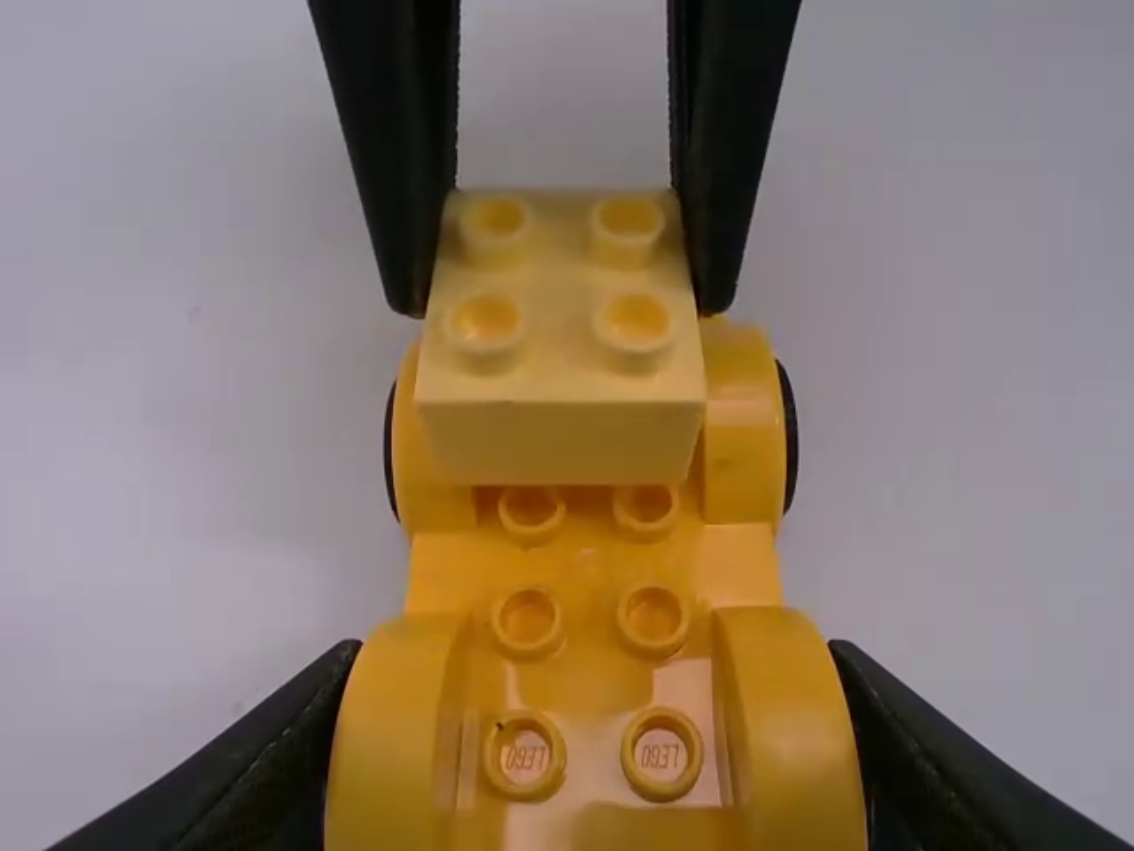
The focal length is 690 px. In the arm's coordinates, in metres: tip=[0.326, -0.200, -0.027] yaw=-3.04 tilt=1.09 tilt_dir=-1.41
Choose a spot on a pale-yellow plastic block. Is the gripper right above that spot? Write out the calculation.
Pale-yellow plastic block: at (560, 371)
Where the gripper would land: (585, 683)
Gap right in the image: about 0.001 m
Gap up in the image: about 0.023 m
Image right, in the arm's axes = (cos(yaw), sin(yaw)) = (cos(-3.04), sin(-3.04)) = (-0.995, -0.101)
Image up, in the arm's axes = (-sin(yaw), cos(yaw)) = (0.101, -0.995)
Move = gap right * image right + gap up * image up = 0.001 * (-0.995, -0.101) + 0.023 * (0.101, -0.995) = (0.001, -0.023) m
Goal = tip + move = (0.326, -0.200) + (0.001, -0.023) = (0.327, -0.223) m
Distance to move = sqrt(0.001^2 + (-0.023)^2) = 0.023 m
Lined up (within 0.02 m)? 0.023 >= 0.02, so no
